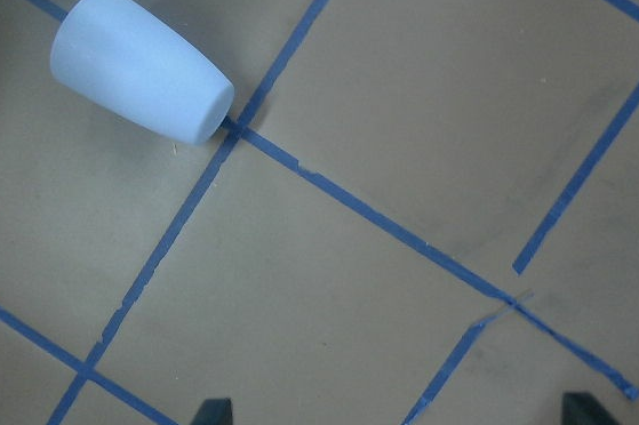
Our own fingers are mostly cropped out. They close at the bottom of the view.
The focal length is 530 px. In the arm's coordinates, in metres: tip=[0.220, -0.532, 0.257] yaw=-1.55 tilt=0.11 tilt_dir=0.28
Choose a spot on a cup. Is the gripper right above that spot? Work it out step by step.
Cup: pixel (114, 54)
Spot straight below the gripper: (382, 290)
Gap right in the image ≈ -0.172 m
Gap up in the image ≈ 0.169 m
Image right, in the arm's axes = (cos(yaw), sin(yaw)) = (cos(-1.55), sin(-1.55)) = (0.021, -1.000)
Image up, in the arm's axes = (-sin(yaw), cos(yaw)) = (1.000, 0.021)
Move = gap right × image right + gap up × image up = -0.172 × (0.021, -1.000) + 0.169 × (1.000, 0.021) = (0.165, 0.176) m
New position = tip + move = (0.220, -0.532) + (0.165, 0.176) = (0.385, -0.356) m
Distance to move = √(0.165² + 0.176²) = 0.241 m
Lined up (within 0.02 m)? 0.241 ≥ 0.02, so no
